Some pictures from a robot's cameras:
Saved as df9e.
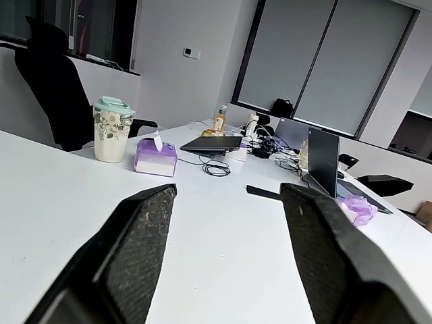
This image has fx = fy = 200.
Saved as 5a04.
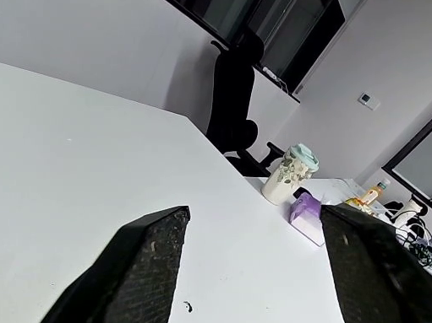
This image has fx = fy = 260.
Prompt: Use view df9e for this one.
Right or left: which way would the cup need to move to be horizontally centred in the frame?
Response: right

